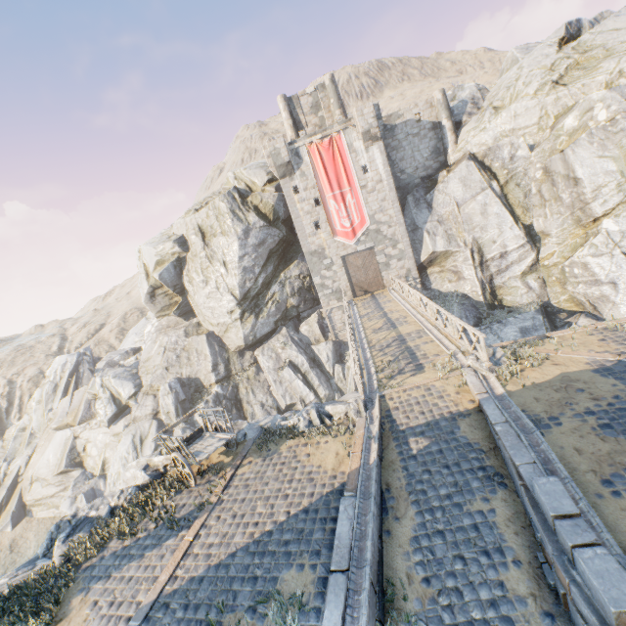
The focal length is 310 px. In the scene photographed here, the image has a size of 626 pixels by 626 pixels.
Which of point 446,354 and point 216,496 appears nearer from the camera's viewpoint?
point 216,496

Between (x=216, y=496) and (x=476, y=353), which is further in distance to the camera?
(x=476, y=353)

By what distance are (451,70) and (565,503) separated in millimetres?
102158

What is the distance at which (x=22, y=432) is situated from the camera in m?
33.4

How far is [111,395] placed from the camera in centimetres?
3034

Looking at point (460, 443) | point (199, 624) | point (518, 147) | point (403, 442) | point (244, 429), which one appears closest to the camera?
point (199, 624)

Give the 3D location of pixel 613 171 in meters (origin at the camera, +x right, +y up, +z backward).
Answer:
(17.90, 8.41, -18.62)

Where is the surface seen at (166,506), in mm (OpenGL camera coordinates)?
(-4300, -5680, -9203)

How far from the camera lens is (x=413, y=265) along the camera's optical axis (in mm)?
27578

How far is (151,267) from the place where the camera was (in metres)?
33.3

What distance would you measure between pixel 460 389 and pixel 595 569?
6.12 m

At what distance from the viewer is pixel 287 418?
11.3 meters

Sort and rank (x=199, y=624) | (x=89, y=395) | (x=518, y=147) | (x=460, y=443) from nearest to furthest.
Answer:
(x=199, y=624), (x=460, y=443), (x=518, y=147), (x=89, y=395)

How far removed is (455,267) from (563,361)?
18.2 metres

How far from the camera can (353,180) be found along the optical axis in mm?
26297

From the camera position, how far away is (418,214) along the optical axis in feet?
92.6

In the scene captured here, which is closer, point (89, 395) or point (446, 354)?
point (446, 354)

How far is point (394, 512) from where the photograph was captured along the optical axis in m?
7.35

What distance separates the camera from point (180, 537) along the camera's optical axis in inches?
309

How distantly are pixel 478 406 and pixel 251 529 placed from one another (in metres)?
7.02

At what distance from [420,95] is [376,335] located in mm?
66006

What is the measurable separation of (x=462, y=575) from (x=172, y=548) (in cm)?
649

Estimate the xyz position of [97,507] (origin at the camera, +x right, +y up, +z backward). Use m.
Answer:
(-6.77, -6.10, -9.83)
